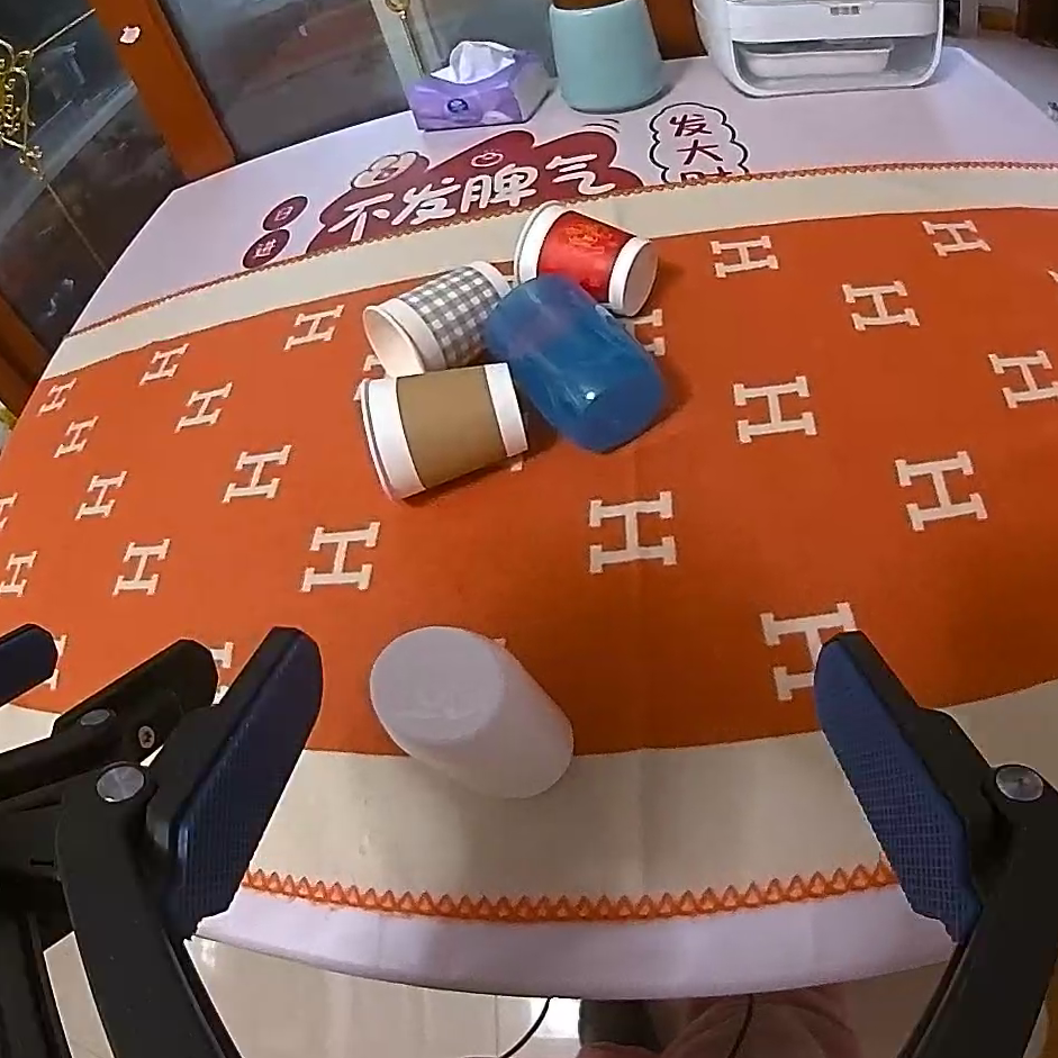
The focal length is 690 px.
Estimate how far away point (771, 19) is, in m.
0.55
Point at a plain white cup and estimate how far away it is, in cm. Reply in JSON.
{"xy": [446, 690], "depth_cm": 24.2}
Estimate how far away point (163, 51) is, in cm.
69.5
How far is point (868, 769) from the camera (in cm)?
9.5
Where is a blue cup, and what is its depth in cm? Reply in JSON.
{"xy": [578, 365], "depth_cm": 37.9}
